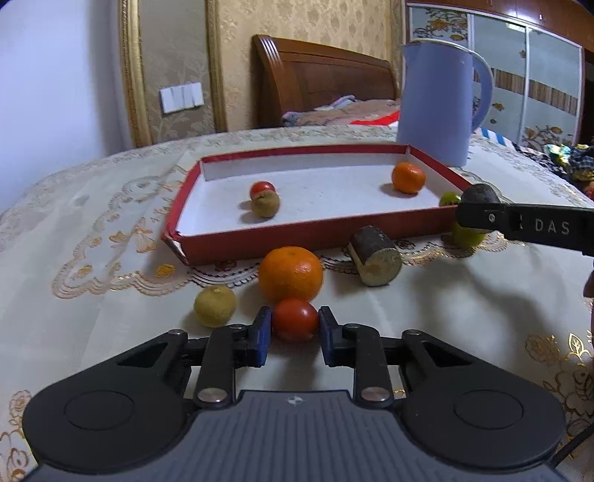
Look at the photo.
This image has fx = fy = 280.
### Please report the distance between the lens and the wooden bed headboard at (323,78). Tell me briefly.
About 138.0 cm from the camera.

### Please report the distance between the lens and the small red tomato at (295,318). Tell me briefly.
About 14.2 cm from the camera.

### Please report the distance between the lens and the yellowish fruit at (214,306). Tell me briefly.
About 16.1 cm from the camera.

